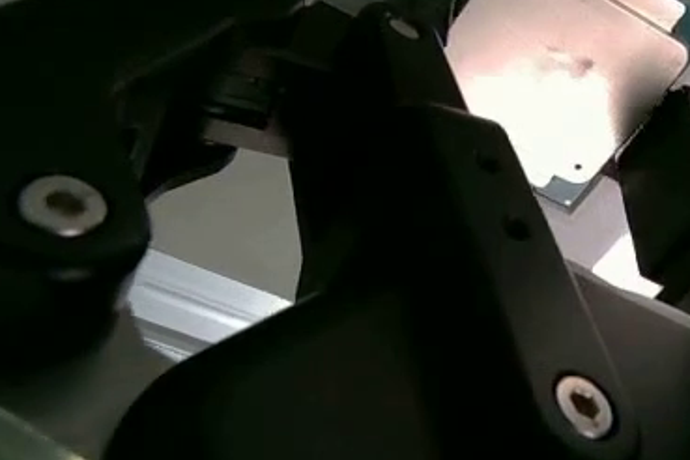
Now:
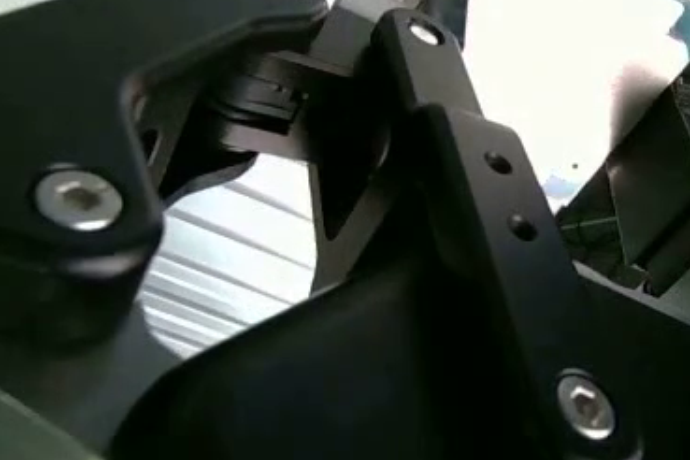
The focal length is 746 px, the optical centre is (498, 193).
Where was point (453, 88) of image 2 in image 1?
moved
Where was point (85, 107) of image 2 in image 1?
on the gripper
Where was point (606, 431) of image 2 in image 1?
on the gripper
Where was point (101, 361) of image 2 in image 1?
on the gripper
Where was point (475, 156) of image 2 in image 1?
moved
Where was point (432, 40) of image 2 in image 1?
moved
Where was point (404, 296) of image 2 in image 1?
on the gripper
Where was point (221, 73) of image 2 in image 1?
on the gripper
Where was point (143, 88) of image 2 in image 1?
on the gripper
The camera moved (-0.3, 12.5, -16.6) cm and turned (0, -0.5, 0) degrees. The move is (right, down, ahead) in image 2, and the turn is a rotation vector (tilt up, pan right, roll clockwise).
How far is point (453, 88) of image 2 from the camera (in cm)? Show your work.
Match in image 1: it moved, so can't triangulate
Depth by eye ≈ 10.4 cm
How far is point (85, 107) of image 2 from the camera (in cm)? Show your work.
Match in image 1: it moves with the camera, so can't triangulate
Depth by eye ≈ 7.2 cm
